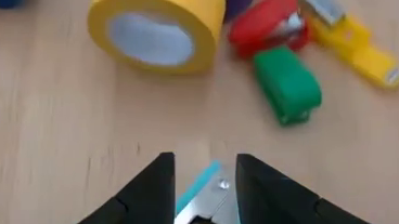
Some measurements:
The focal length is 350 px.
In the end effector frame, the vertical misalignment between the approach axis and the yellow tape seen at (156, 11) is 4.3 cm up.
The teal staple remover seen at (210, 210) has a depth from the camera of 15.8 cm.
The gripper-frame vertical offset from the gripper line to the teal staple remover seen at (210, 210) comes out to 4.2 cm down.
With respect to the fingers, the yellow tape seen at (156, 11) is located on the left.
